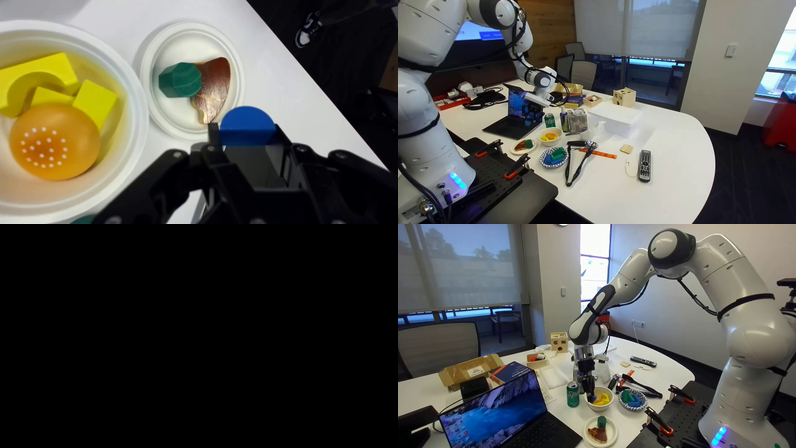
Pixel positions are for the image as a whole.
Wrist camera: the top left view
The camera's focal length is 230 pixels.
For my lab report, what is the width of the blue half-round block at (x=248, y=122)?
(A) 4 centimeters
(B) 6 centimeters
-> A
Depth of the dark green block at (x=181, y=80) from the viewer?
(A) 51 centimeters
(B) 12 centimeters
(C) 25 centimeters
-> C
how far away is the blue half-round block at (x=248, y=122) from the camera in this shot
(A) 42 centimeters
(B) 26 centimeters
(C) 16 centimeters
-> C
